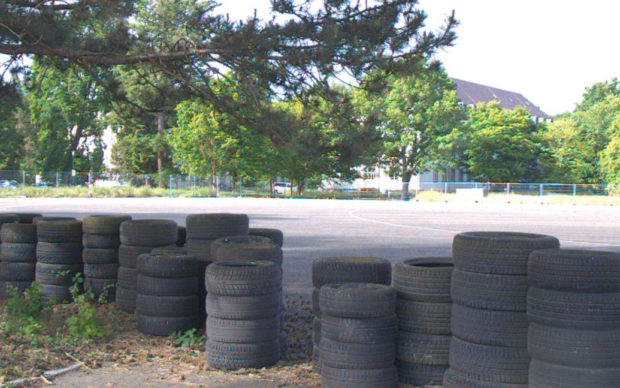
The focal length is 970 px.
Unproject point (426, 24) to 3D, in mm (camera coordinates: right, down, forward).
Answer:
(1329, -1846, 11009)

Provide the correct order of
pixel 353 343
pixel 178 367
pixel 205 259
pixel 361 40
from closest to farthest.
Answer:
pixel 353 343, pixel 178 367, pixel 205 259, pixel 361 40

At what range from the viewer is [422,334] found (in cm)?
717

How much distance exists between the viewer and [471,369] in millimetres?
6645

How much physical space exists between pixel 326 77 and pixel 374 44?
1764mm

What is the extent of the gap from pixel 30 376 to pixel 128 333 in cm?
206

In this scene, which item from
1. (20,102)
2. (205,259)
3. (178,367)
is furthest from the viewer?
(20,102)

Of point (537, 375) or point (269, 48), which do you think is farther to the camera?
point (269, 48)

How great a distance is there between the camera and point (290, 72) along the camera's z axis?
32.2 ft

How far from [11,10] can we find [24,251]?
2768mm

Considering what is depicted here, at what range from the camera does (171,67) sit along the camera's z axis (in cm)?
1105

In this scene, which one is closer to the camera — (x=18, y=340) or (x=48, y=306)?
(x=18, y=340)

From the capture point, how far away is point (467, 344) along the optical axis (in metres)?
6.73

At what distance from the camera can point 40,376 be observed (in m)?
7.38

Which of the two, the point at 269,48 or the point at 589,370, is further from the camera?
the point at 269,48

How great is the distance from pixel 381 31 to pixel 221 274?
4258 millimetres

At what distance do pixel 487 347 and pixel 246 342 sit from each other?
7.05ft

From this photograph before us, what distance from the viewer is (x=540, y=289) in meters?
6.19

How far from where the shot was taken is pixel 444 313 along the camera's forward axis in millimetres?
7093

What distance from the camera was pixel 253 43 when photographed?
9.95m

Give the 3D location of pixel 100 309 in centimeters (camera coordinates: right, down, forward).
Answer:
(-239, 126, 1107)

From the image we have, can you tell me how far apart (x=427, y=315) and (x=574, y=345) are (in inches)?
57.0

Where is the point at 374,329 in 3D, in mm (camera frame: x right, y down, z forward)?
(460, 920, 6926)
